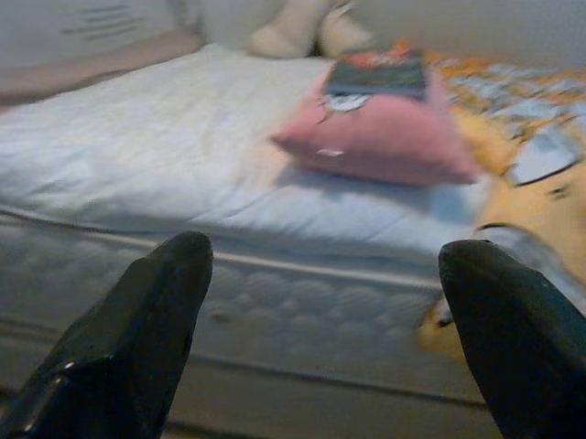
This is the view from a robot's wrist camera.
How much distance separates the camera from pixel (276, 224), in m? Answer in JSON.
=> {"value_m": 0.502}
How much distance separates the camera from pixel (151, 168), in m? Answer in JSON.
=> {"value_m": 0.565}
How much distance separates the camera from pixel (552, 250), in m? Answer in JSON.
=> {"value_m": 0.440}
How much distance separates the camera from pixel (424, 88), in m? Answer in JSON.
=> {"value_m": 0.504}
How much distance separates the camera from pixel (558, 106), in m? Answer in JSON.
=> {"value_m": 0.918}
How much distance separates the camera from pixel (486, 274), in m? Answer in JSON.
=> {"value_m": 0.079}
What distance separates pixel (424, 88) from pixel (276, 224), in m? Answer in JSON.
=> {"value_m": 0.273}
